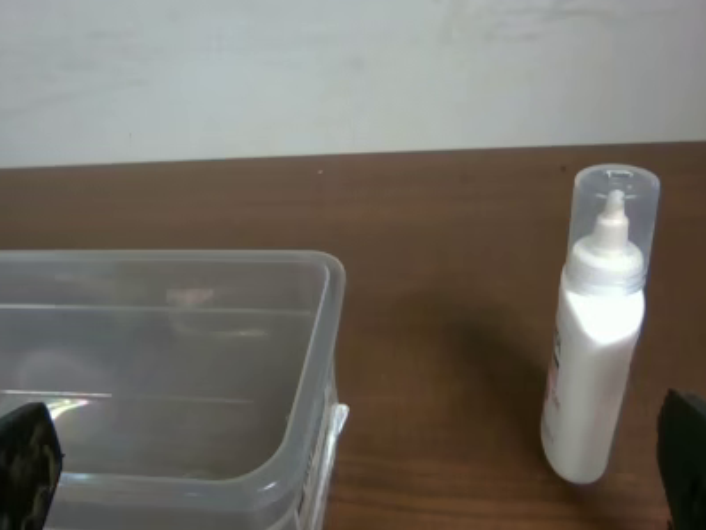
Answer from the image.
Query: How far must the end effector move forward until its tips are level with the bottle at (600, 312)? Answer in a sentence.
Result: Only counting the approach direction, the bottle at (600, 312) is forward of the fingertip plane by 116 millimeters.
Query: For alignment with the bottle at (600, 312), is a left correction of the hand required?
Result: No
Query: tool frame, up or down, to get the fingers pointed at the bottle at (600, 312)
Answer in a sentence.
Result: To aim directly at the bottle at (600, 312), the end effector must shift, in its own frame, down.
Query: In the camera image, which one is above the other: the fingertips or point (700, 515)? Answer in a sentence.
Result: The fingertips appear above point (700, 515) in the camera image.
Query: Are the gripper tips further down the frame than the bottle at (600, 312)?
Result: Yes.
